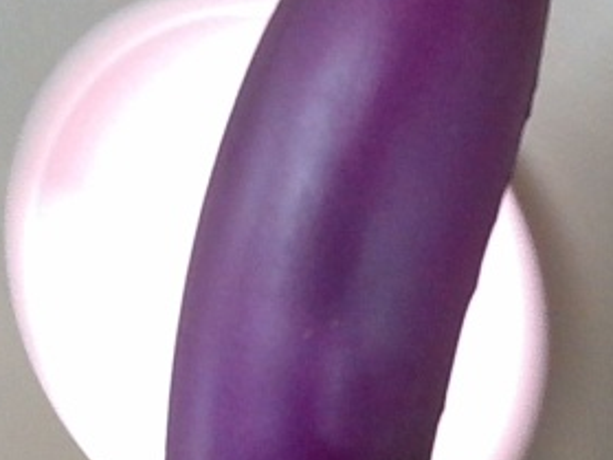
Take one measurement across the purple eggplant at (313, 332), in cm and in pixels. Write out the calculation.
Real size: about 3.5 cm
Edge pixels: (183, 304), (452, 362)
Size in the image = sqrt((452 - 183)^2 + (362 - 304)^2) = 275 px
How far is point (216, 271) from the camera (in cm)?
10.3
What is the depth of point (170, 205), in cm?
30.7
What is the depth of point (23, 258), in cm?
31.2
